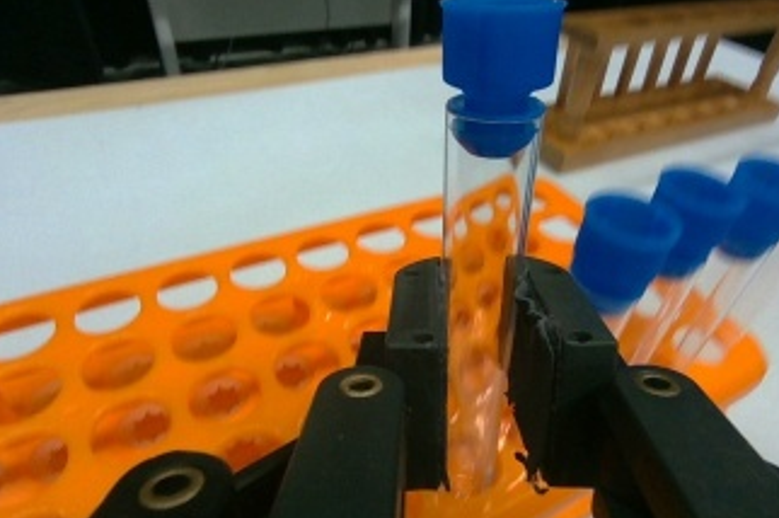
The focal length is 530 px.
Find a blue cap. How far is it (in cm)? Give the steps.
Pixel: (630, 231)
Opposite edges: (577, 243), (661, 268)
Size in the image = sqrt((661 - 577)^2 + (268 - 243)^2) = 88 px
Actual size: about 1.4 cm
Distance from the camera = focal length * actual size / size in the image = 530 * 1.4 / 88 = 8.4 cm
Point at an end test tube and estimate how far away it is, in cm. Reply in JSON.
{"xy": [501, 27], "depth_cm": 6.1}
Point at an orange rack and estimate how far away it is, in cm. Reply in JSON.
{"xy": [143, 364], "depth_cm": 14.4}
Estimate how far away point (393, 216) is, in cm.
20.1
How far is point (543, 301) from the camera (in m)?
0.083
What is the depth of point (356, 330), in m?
0.158
